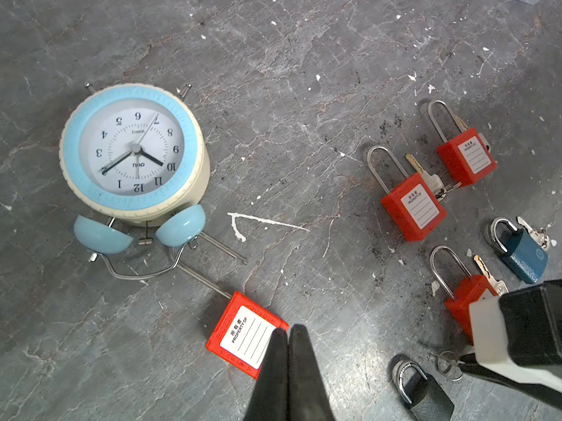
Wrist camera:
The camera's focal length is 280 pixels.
Suppose the red padlock at (245, 335) is centered in the frame; which way should the camera turn to center the alarm clock at (134, 154) instead, left or right? left
When swapping the red padlock at (245, 335) and the alarm clock at (134, 154), which object travels toward the left of the frame: the alarm clock at (134, 154) or the red padlock at (245, 335)? the red padlock
If this image were a map with north pointing down, which of the alarm clock at (134, 154) or the red padlock at (245, 335) would lie further north? the red padlock
